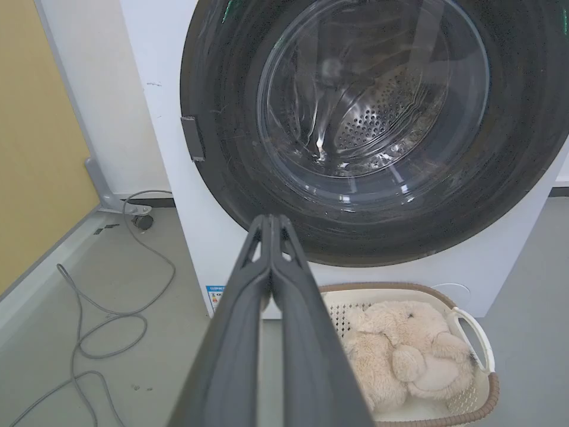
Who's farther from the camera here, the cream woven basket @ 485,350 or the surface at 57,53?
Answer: the surface at 57,53
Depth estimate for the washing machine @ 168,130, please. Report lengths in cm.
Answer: ~41.3 centimeters
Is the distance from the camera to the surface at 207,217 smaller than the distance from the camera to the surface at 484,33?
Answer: no
